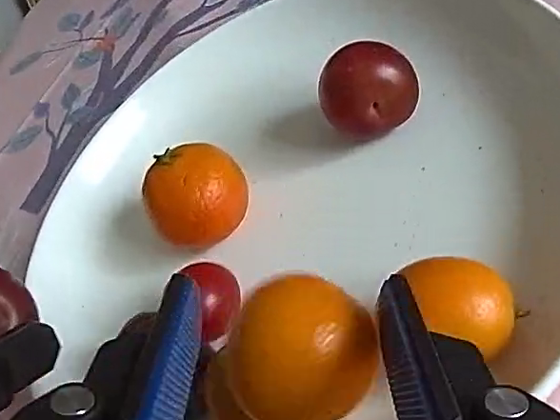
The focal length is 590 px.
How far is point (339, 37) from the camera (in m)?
0.30
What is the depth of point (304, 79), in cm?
29.7
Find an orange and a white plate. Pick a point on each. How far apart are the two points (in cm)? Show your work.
Orange: pixel (192, 184), depth ≈ 23.2 cm
White plate: pixel (510, 167), depth ≈ 20.9 cm
Gap across the image ≈ 12.2 cm
Depth gap = 23.2 - 20.9 = 2.3 cm
Straight-line distance = √(gap across the image² + depth gap²) = √(12.2² + 2.3²) = 12.4 cm
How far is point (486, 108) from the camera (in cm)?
23.1
